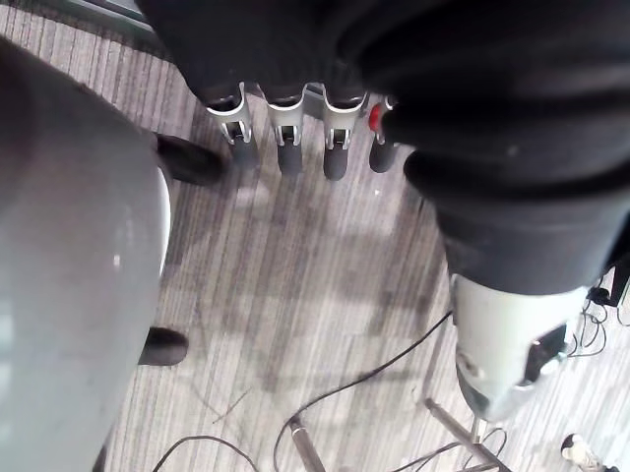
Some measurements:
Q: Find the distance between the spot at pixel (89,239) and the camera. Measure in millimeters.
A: 132 mm
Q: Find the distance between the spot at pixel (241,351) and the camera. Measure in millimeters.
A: 592 mm
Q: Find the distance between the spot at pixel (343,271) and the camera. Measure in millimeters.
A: 632 mm
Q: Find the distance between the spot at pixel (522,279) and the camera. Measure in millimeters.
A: 71 mm
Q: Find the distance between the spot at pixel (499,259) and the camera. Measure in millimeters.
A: 70 mm
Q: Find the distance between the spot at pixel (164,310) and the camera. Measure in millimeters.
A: 528 mm
